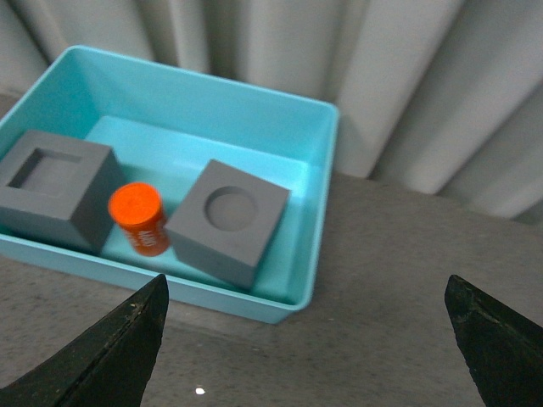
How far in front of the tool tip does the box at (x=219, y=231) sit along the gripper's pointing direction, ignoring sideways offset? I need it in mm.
180 millimeters.

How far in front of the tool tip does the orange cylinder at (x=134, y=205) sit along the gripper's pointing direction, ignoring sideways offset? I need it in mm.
195 millimeters.

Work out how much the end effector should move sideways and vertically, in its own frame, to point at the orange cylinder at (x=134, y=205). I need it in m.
Left by 0.136 meters, down by 0.085 meters.

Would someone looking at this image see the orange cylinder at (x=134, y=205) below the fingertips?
No.

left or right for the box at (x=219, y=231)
Left.

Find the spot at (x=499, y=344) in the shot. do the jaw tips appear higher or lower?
Higher.

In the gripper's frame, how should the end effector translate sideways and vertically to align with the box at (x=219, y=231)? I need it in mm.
Left by 57 millimeters, down by 103 millimeters.

